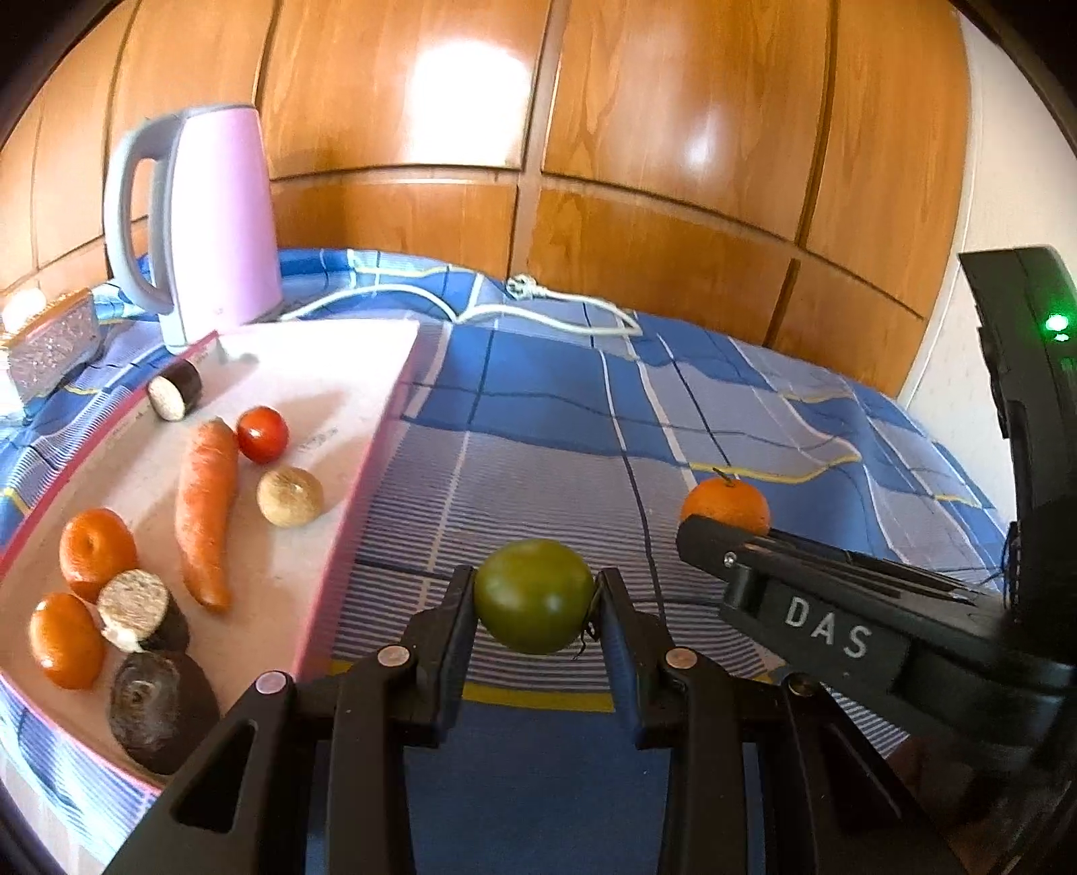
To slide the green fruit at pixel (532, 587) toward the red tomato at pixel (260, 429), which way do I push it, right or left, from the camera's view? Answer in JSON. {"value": "left"}
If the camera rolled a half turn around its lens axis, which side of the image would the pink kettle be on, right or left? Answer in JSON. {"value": "right"}
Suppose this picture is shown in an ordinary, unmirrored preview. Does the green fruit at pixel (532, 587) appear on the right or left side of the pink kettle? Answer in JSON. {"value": "right"}
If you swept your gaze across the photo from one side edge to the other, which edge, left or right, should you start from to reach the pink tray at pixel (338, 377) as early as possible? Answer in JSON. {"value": "left"}
